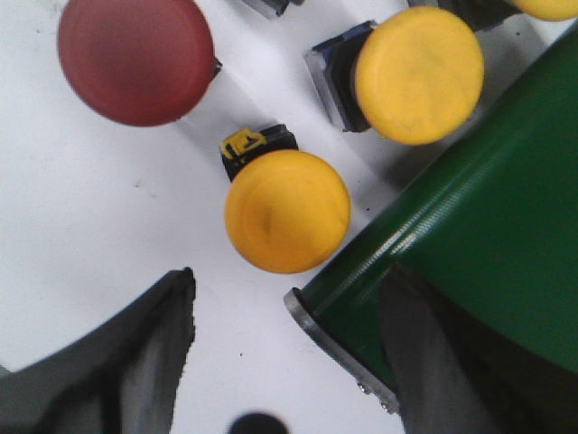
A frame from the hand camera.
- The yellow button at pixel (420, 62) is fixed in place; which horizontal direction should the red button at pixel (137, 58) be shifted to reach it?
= right
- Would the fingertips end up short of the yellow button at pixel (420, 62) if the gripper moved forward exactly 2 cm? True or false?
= True
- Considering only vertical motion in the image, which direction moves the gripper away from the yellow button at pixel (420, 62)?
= down
